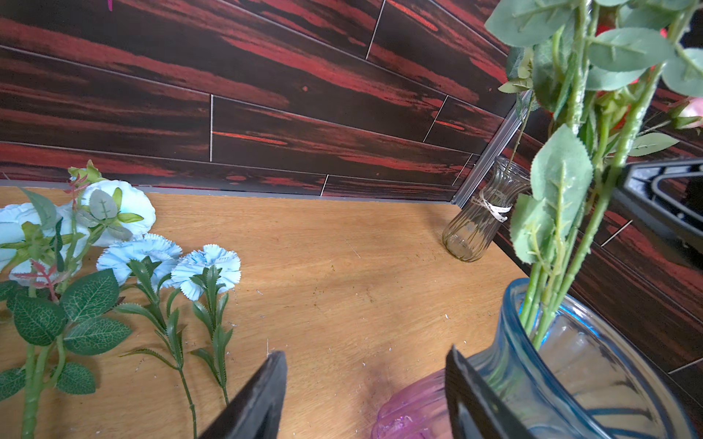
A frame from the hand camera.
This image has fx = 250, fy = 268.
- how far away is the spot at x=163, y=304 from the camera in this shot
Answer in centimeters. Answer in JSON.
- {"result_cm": 27.4}
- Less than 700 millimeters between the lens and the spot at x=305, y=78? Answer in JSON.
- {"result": true}
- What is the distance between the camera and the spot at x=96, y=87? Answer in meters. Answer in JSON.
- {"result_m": 0.299}
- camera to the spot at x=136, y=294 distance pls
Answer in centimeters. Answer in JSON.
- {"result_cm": 26.9}
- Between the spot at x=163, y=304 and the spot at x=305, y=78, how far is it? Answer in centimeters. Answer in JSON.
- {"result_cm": 35.2}
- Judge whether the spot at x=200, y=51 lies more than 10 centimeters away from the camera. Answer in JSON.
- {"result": true}
